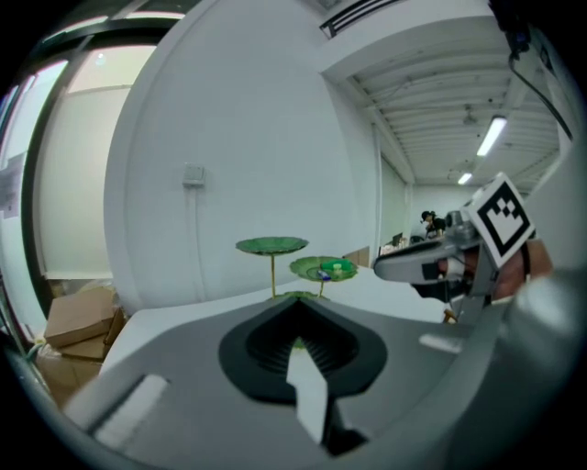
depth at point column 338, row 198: 1074 mm
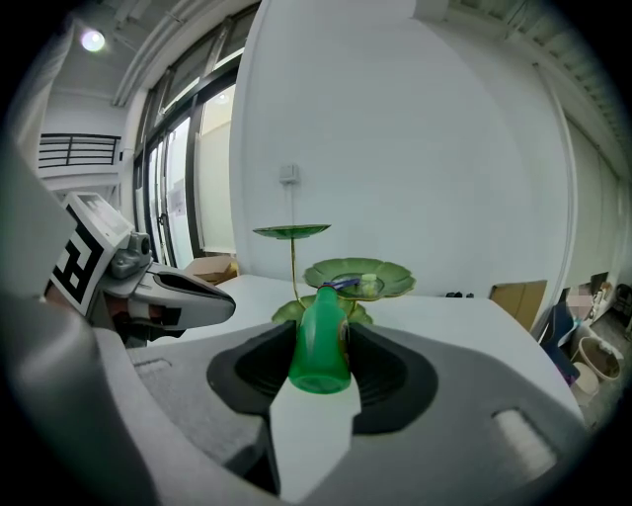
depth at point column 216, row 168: 1094 mm
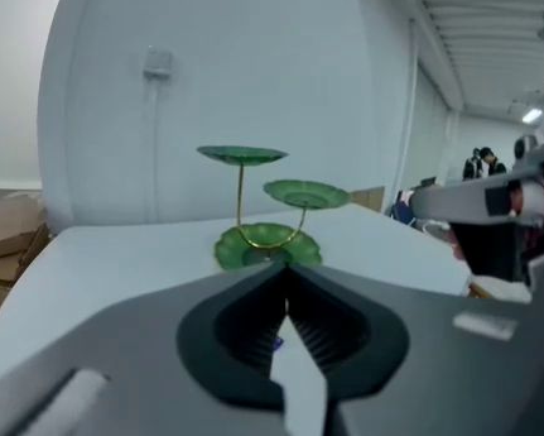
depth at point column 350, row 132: 1000 mm
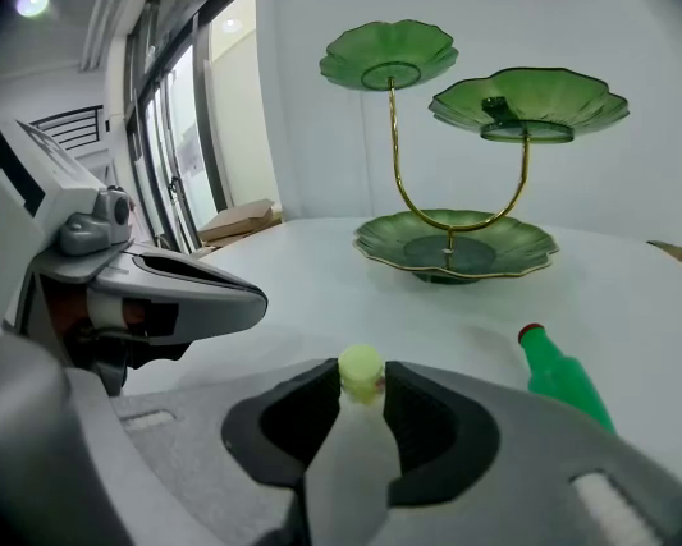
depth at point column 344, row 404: 110 mm
